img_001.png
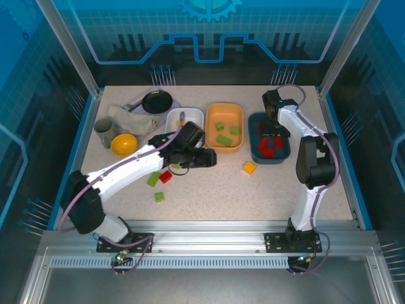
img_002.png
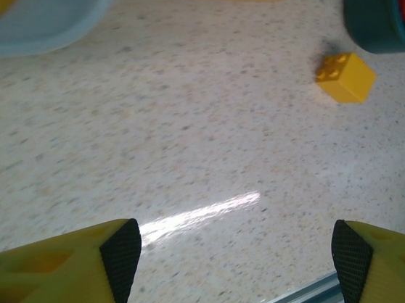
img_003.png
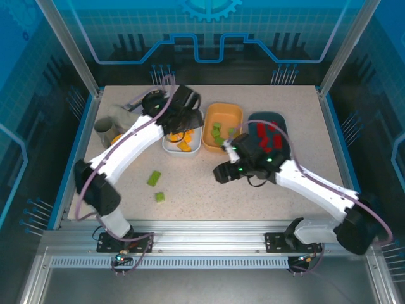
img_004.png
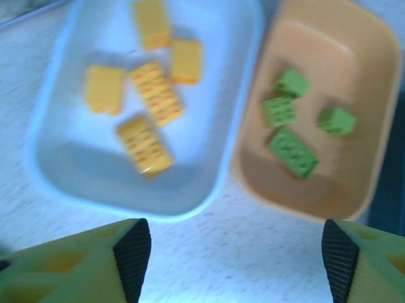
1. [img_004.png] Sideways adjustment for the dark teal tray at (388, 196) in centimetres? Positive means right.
18.3
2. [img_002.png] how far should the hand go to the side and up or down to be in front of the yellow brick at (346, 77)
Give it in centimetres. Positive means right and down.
9.8, 0.0
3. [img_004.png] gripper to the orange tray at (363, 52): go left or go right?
right
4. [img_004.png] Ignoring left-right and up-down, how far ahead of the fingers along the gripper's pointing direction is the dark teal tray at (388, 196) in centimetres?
20.1
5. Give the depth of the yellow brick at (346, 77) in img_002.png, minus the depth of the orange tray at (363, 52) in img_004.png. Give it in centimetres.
-10.6
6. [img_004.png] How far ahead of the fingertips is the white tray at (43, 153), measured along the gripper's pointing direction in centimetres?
11.8
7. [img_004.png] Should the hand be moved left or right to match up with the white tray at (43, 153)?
left
